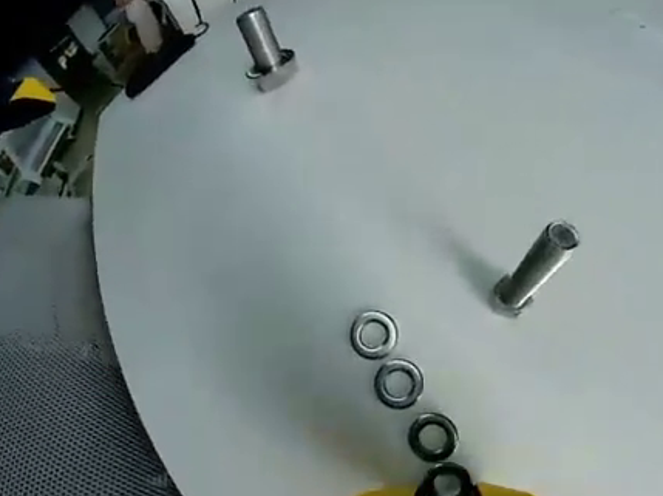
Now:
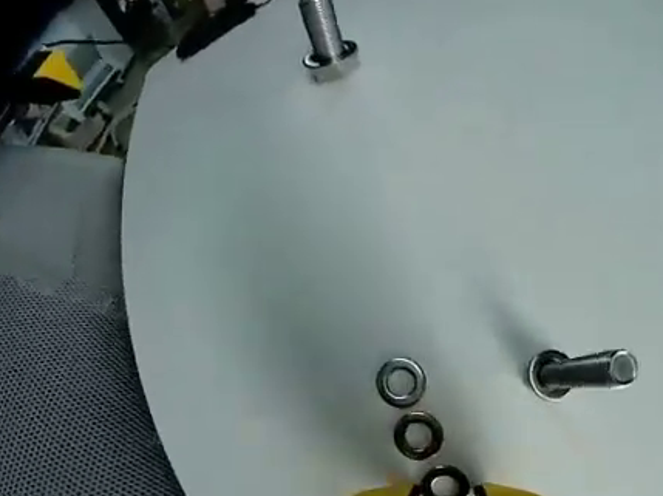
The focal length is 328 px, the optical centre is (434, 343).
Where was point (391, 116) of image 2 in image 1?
[332, 107]
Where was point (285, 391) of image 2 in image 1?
[265, 365]
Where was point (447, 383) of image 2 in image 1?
[415, 326]
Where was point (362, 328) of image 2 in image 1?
[328, 290]
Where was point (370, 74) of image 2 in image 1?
[310, 74]
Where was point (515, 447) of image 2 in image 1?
[495, 377]
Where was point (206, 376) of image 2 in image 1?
[190, 369]
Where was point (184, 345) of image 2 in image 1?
[167, 346]
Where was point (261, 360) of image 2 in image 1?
[240, 341]
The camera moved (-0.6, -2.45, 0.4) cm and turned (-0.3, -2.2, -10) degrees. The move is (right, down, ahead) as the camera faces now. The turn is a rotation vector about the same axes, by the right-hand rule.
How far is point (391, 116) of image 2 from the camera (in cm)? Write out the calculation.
Match in image 1: (332, 107)
Lens distortion: too large to triangulate
Estimated depth ≈ 14.7 cm
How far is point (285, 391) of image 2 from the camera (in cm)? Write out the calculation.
Match in image 1: (265, 365)
Lens distortion: too large to triangulate
Estimated depth ≈ 12.9 cm
